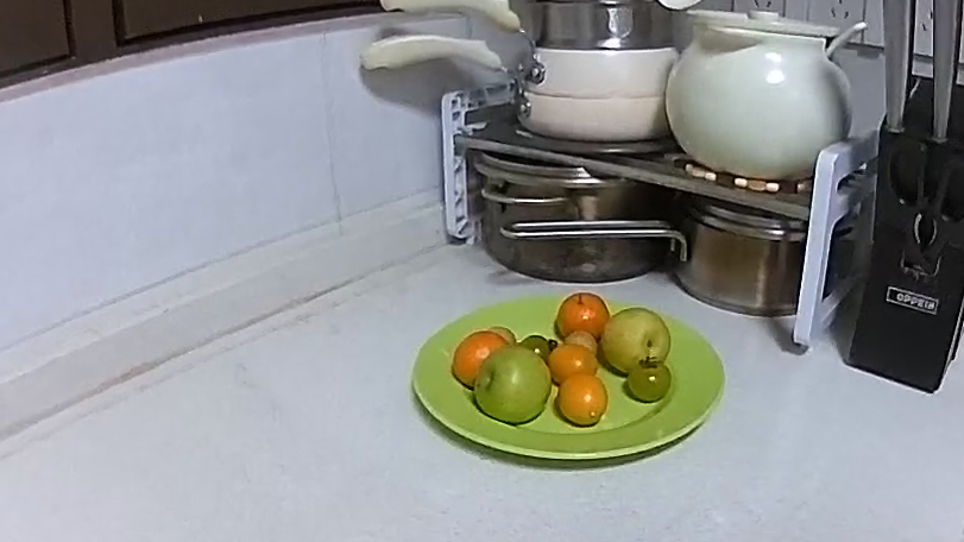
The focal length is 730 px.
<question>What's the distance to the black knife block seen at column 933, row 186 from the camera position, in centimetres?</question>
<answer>44.7 centimetres</answer>
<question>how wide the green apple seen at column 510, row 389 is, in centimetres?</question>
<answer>4.5 centimetres</answer>
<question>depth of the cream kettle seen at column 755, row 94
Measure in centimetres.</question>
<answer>50.3 centimetres</answer>
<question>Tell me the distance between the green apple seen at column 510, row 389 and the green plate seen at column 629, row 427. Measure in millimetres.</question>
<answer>80 millimetres</answer>
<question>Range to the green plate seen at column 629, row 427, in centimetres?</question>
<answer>46.4 centimetres</answer>
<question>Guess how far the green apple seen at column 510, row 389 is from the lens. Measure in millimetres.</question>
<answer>462 millimetres</answer>
